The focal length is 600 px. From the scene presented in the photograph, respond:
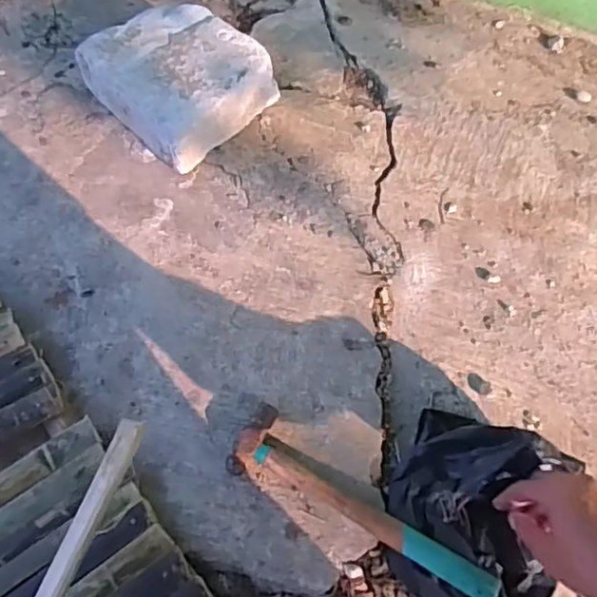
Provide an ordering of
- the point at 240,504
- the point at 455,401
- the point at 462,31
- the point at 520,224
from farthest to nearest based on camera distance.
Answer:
the point at 462,31 → the point at 520,224 → the point at 455,401 → the point at 240,504

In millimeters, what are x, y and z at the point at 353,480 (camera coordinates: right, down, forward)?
(57, 192, 652)

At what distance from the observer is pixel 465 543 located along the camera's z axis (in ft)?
2.004

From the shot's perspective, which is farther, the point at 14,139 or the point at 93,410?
the point at 14,139

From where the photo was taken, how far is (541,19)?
93.0cm

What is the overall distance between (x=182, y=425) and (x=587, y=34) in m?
0.828

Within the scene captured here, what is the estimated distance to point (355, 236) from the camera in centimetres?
78.6

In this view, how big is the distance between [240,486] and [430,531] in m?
0.195

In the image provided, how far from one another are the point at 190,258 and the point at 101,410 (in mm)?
217

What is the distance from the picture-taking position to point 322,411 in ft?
2.243

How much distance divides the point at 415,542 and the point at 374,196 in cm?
42.8

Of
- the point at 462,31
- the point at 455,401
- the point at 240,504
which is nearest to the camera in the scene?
the point at 240,504

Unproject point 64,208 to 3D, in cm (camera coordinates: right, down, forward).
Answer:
(-32.1, -12.3, 79.0)

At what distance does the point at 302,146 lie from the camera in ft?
2.755

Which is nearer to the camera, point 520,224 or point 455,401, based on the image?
point 455,401

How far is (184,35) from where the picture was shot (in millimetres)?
791

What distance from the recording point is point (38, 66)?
2.987 ft

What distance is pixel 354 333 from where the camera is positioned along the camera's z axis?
2.376ft

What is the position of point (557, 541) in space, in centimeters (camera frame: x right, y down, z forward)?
(21.4, 20.1, 52.6)

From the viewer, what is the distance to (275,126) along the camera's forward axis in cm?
85.3

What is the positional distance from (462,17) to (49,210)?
699 mm

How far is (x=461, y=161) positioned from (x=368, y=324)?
0.916 ft

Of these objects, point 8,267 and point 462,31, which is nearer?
point 8,267
